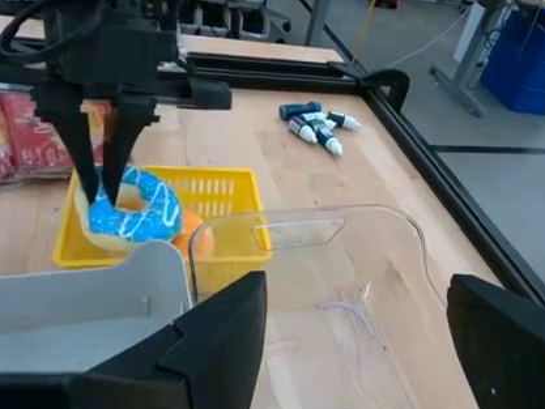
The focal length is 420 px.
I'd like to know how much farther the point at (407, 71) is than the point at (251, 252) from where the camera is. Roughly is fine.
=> 2707 mm.
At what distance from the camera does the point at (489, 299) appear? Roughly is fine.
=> 81 mm.
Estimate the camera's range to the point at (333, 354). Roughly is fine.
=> 334 mm.
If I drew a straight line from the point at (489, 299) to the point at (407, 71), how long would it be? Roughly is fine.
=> 3261 mm.
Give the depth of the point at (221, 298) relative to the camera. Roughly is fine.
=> 88 mm.
